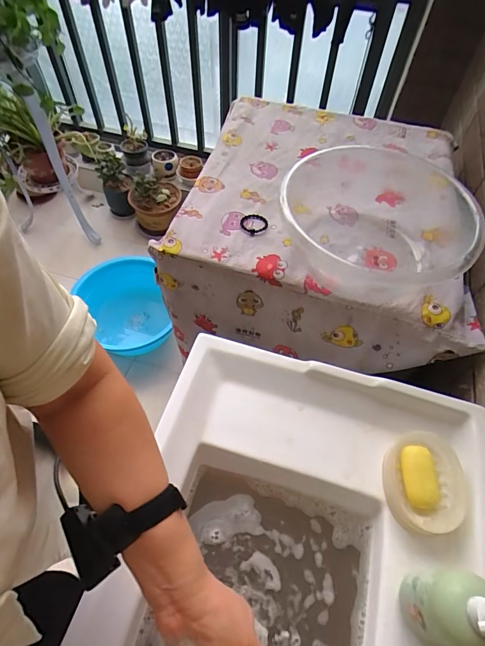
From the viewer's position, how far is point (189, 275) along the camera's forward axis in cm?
68.8

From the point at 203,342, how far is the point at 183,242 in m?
0.192

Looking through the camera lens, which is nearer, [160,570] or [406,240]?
[160,570]

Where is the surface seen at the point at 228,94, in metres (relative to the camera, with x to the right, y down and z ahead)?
(-0.063, -1.001, 1.615)

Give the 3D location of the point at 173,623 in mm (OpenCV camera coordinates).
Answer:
(-59, 258, 316)

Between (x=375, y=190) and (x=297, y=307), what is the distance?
1.029 feet

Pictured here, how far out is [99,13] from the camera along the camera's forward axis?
143.5 cm

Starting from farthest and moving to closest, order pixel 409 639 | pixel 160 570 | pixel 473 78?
1. pixel 473 78
2. pixel 409 639
3. pixel 160 570

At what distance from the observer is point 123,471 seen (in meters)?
0.318

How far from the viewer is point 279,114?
912 millimetres

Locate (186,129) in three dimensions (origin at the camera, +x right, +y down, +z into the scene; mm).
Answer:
(-258, -893, 1697)

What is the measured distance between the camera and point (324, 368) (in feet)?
1.942

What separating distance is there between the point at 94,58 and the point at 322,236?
1.550 m

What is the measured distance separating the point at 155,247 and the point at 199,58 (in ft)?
4.127

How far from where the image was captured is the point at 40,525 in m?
0.379

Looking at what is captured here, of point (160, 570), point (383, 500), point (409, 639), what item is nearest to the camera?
point (160, 570)

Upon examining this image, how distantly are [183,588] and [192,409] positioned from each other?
28.5 centimetres

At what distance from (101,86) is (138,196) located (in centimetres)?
55.6

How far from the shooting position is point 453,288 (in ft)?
2.098

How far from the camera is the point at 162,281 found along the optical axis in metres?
0.728

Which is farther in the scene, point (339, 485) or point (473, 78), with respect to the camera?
point (473, 78)

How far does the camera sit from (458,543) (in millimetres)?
469

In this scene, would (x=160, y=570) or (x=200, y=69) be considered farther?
(x=200, y=69)
